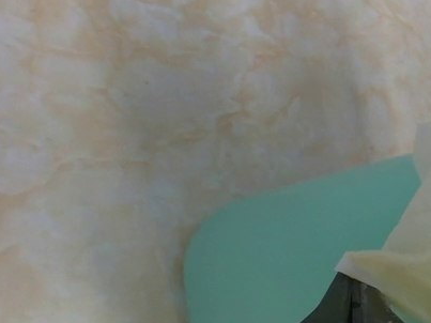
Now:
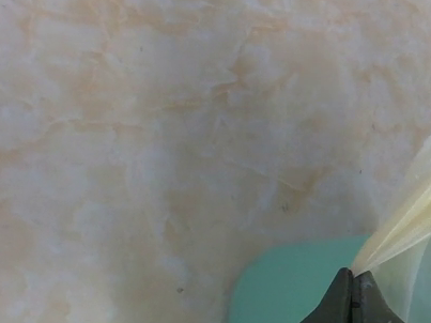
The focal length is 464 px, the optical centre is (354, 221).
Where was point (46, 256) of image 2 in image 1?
[56, 300]
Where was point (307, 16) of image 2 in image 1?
[307, 41]
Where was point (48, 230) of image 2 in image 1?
[58, 273]
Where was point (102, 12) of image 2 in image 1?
[106, 46]
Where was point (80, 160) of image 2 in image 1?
[88, 200]
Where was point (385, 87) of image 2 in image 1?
[383, 108]
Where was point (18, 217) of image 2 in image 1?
[28, 262]
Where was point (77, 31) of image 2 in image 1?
[82, 67]
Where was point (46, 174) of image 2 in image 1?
[54, 217]
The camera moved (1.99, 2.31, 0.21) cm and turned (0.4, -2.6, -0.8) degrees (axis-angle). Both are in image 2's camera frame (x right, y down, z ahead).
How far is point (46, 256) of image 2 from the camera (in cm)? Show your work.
Same point in image 1: (56, 300)
Lens distortion: small
Corrected for the turn = (56, 300) rotated by (-0.4, 2.6, 0.8) degrees = (84, 297)
Shift in y = 297 − 256 = 41 px
Pixels from centre = 297 − 221 = 76 px
Depth = (focal length × move down − pixels from centre × move ahead) / shift = (464 × 2.31 − 76 × 0.21) / 41 = (1071.84 − 15.96) / 41 = 1055.88 / 41 = 25.8 cm
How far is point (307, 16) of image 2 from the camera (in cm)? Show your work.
Same point in image 1: (307, 41)
Lens distortion: small
Corrected for the turn = (307, 41) rotated by (-0.4, 2.6, 0.8) degrees = (331, 45)
Shift in y = 45 − 16 = 29 px
Pixels from centre = 45 − 221 = -176 px
Depth = (focal length × move down − pixels from centre × move ahead) / shift = (464 × 2.31 − (-176) × 0.21) / 29 = (1071.84 − (-36.96)) / 29 = 1108.8 / 29 = 38.2 cm
